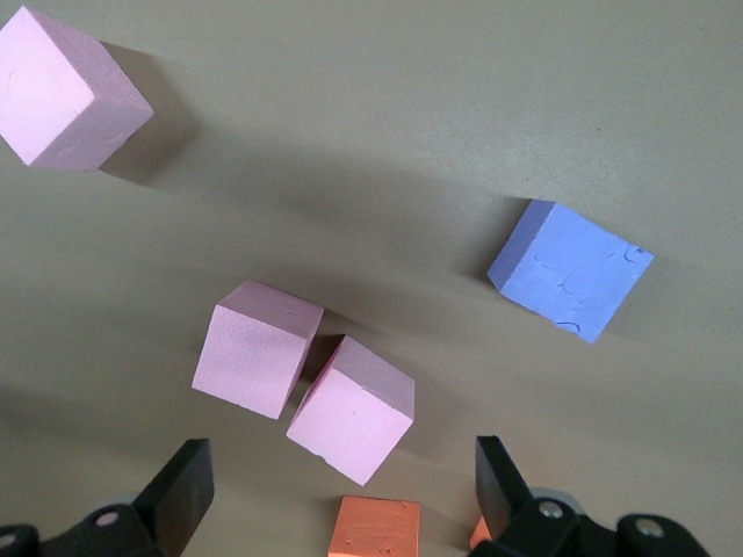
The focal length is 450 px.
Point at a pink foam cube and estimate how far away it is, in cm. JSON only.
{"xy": [261, 327], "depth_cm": 27.0}
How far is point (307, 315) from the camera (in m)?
0.31
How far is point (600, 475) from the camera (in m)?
0.34
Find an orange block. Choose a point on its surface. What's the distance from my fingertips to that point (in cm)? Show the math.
Where the fingertips would meet: at (344, 443), depth ≈ 16.4 cm
Orange block: at (373, 527), depth ≈ 33.1 cm
Forward = object depth - fingertip depth = 33.1 - 16.4 = 16.7 cm
Right of the fingertips ≈ 1.0 cm
Down from the fingertips ≈ 12.4 cm
Distance = √(forward² + right² + down²) = √(16.7² + 1.0² + 12.4²) = 20.8 cm
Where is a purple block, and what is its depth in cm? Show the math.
Location: (563, 267)
Edge pixels: (542, 314), (594, 224)
Apparent size = √((594 - 542)² + (314 - 224)²) = 104 px
Physical size ≈ 5.7 cm
Distance = focal length · physical size / apparent size = 450 · 5.7 / 104 = 24.7 cm
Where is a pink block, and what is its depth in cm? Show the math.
Location: (356, 411)
Edge pixels: (325, 459), (388, 364)
Apparent size = √((388 - 325)² + (459 - 364)²) = 114 px
Physical size ≈ 7.7 cm
Distance = focal length · physical size / apparent size = 450 · 7.7 / 114 = 30.4 cm
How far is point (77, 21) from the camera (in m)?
0.30
